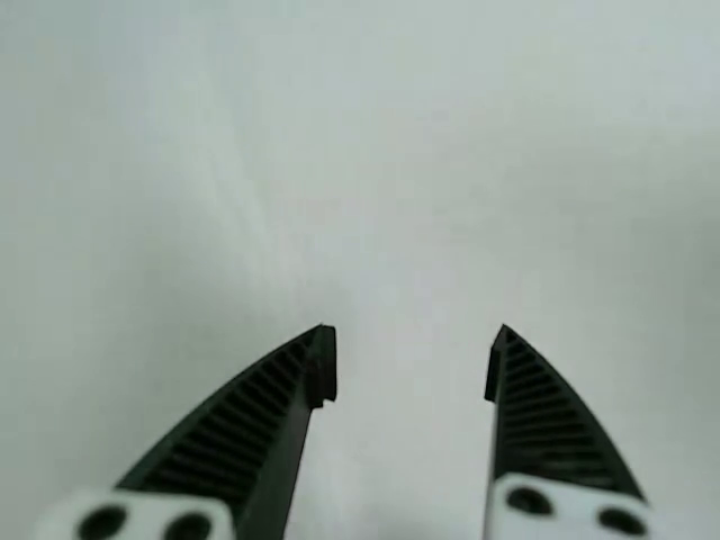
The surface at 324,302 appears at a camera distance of 25 centimetres.
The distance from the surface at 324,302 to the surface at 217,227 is 8 centimetres.
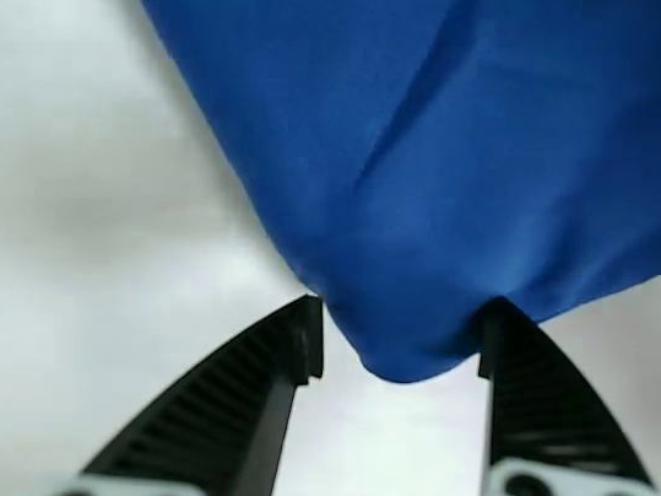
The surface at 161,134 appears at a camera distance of 13 centimetres.
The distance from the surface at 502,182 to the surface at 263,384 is 7 centimetres.
